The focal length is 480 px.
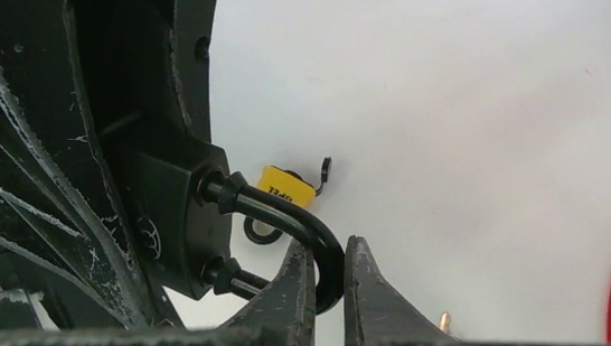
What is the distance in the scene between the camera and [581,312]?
38.6cm

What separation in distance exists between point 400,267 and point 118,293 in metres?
0.289

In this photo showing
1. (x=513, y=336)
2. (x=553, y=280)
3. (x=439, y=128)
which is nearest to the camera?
(x=513, y=336)

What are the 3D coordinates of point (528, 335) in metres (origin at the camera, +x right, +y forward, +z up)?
(0.180, 0.372, -0.131)

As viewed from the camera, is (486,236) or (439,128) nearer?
(486,236)

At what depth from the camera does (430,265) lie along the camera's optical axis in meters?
0.402

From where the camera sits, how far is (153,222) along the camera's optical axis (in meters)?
0.140

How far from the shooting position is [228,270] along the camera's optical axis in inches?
6.02

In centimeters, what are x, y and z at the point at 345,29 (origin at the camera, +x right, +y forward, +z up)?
(4.6, 55.9, 16.5)

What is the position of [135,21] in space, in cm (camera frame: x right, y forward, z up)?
(-4.8, 14.1, 4.3)

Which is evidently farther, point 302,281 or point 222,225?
point 222,225

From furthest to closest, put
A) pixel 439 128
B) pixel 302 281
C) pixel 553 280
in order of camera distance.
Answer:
1. pixel 439 128
2. pixel 553 280
3. pixel 302 281

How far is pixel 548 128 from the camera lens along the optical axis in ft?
1.638

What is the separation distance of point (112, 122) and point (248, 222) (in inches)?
10.11

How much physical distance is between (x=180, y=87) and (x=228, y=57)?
385mm

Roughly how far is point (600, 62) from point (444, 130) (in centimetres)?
24.5

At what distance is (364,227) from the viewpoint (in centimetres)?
41.8

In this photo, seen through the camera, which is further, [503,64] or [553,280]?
[503,64]

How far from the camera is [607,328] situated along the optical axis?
0.378 meters

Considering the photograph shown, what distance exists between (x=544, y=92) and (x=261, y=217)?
49.2 centimetres

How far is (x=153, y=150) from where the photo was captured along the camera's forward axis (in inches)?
5.47

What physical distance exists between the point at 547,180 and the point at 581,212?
0.042 metres

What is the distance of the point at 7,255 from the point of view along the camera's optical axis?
378 millimetres
